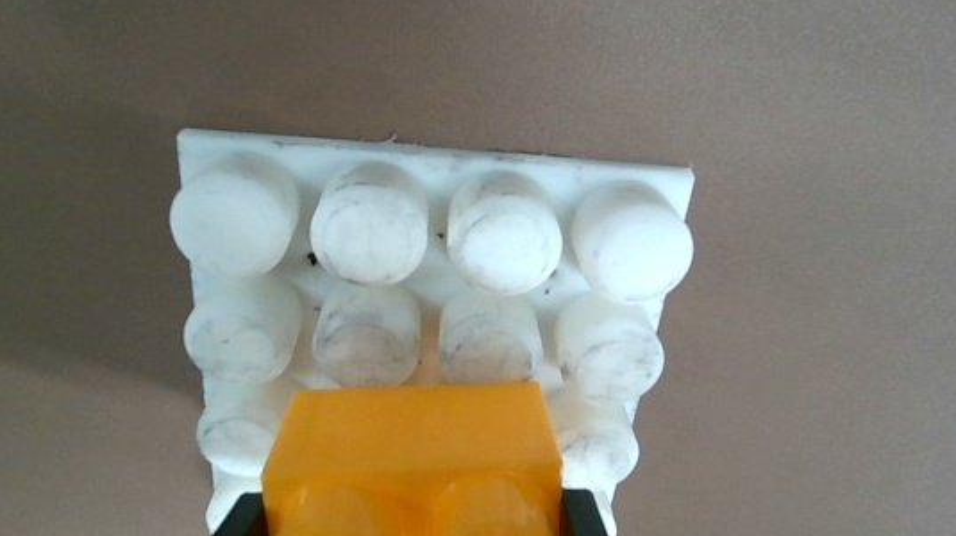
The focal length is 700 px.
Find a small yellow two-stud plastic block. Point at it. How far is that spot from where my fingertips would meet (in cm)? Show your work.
Where the fingertips would meet: at (417, 519), depth ~ 16.4 cm
Small yellow two-stud plastic block: at (397, 490), depth ~ 14.4 cm
Ahead = object depth - fingertip depth = 14.4 - 16.4 = -2.0 cm
Right of the fingertips ~ -0.3 cm
Down from the fingertips ~ -1.4 cm
Straight-line distance = sqrt(ahead**2 + right**2 + down**2) = sqrt((-2.0)**2 + (-0.3)**2 + (-1.4)**2) = 2.5 cm
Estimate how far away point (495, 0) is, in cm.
16.1
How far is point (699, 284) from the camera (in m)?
0.20
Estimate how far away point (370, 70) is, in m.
0.17
